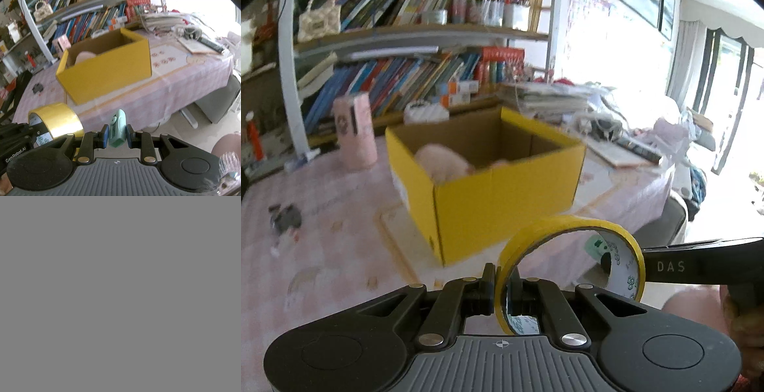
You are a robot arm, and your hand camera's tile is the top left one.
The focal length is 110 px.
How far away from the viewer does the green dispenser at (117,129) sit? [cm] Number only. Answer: 11.6
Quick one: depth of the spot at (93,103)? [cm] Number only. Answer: 31.1
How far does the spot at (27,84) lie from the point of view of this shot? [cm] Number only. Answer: 60.8
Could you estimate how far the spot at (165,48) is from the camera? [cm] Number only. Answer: 42.2
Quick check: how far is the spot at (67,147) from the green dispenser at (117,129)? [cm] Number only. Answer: 6.2
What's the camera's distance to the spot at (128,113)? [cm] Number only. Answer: 30.4
